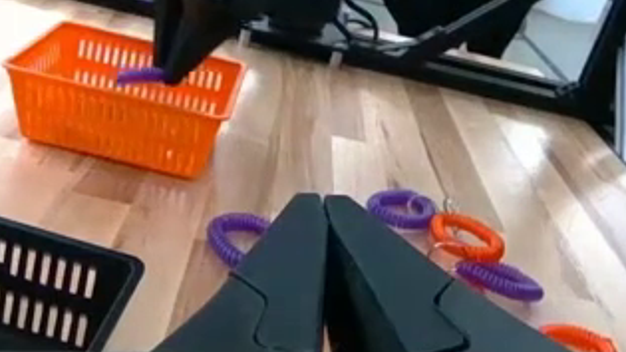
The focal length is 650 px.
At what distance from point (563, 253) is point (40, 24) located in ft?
1.728

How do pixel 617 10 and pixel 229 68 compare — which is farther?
pixel 617 10

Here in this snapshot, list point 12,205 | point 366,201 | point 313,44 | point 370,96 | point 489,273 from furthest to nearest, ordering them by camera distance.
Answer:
point 313,44, point 370,96, point 366,201, point 489,273, point 12,205

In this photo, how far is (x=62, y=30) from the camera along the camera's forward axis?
487 millimetres

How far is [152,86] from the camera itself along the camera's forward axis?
50.9cm

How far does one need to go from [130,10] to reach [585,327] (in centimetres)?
57.0

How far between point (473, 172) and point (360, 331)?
51.9 centimetres

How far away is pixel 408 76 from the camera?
770 millimetres

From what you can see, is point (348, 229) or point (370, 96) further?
point (370, 96)

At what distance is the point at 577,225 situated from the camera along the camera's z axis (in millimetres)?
542

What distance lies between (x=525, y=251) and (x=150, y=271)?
275mm

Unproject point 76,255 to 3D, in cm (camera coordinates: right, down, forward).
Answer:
(-10.2, 3.4, 27.6)

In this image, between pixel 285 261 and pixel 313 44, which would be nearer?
pixel 285 261

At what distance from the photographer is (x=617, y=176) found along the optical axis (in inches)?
26.01

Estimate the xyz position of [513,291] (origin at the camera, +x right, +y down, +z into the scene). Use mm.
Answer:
(122, 69, 408)

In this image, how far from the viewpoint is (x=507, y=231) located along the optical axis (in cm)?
50.0

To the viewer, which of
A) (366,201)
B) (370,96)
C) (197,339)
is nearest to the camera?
(197,339)

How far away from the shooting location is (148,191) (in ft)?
1.391

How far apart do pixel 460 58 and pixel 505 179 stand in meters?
0.271

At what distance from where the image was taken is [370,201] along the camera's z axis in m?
0.479

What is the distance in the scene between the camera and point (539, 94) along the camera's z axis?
0.784 metres

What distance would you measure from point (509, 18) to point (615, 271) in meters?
0.351

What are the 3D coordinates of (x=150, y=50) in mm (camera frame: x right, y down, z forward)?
(-131, -101, 503)
